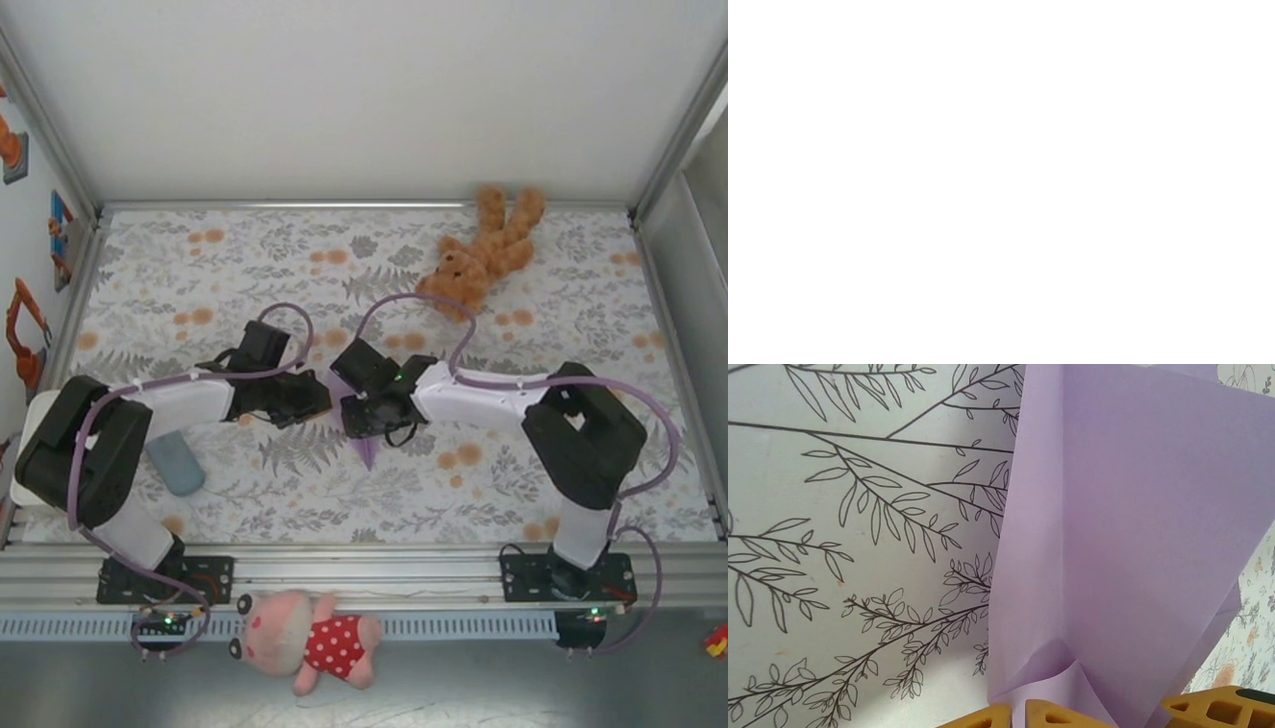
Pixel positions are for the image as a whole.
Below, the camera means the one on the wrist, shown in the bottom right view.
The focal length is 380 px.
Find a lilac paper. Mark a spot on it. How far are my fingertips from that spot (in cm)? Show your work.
Where the fingertips would meet: at (1018, 720), depth ≈ 9.3 cm
Lilac paper: at (1122, 522), depth ≈ 10.7 cm
Ahead = object depth - fingertip depth = 10.7 - 9.3 = 1.4 cm
Right of the fingertips ≈ 2.9 cm
Down from the fingertips ≈ -5.1 cm
Total distance = √(ahead² + right² + down²) = √(1.4² + 2.9² + (-5.1)²) = 6.0 cm
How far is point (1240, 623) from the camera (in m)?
0.271
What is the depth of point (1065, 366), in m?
0.100
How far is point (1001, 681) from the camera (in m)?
0.118
